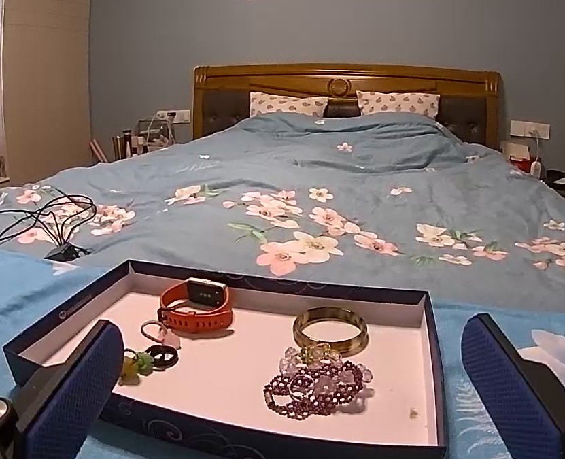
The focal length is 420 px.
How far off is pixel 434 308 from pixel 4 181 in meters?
2.575

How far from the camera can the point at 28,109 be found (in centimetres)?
223.0

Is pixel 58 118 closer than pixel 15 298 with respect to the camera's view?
No

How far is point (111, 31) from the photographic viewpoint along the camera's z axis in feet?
8.431

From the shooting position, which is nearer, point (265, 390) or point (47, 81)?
point (265, 390)

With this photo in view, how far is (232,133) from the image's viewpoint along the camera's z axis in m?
2.025

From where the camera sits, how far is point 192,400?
10.36 inches

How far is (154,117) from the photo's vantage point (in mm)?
2628

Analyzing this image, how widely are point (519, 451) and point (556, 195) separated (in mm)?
1305

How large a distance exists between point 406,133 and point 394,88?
16.62 inches

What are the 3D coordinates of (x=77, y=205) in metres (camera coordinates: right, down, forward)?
(-0.568, -0.060, 1.061)

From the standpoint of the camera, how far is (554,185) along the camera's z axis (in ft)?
6.481

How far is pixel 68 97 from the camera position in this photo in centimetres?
256.1

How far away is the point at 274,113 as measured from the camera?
213.2 centimetres

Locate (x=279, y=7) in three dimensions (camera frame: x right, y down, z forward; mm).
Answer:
(-21, -1312, 2227)

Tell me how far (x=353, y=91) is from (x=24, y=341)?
7.111 ft

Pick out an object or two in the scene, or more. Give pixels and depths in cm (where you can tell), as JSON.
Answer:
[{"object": "purple bead bracelet", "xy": [319, 387]}, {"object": "green charm", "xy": [133, 369]}, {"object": "orange smartwatch", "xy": [196, 313]}, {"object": "gold bangle", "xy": [330, 328]}, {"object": "dark blue box tray", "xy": [260, 440], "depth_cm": 20.1}]

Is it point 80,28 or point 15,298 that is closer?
point 15,298
